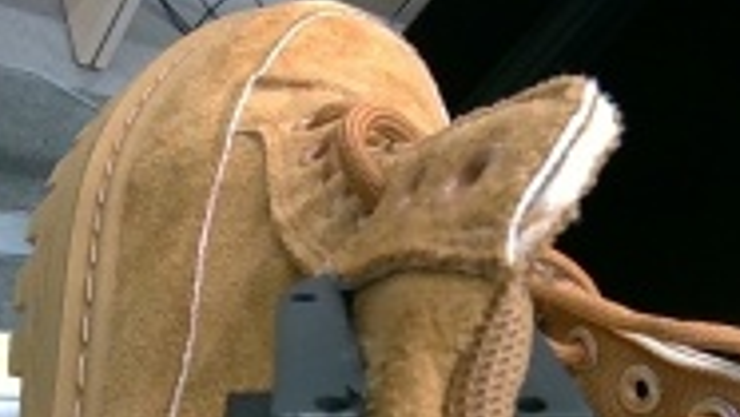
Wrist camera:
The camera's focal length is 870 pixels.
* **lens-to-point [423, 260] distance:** 10 cm
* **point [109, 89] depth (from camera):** 173 cm
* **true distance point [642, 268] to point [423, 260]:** 122 cm
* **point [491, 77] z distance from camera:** 142 cm
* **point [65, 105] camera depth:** 162 cm
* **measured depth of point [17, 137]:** 149 cm
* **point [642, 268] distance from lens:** 125 cm
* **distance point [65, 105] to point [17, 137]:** 15 cm
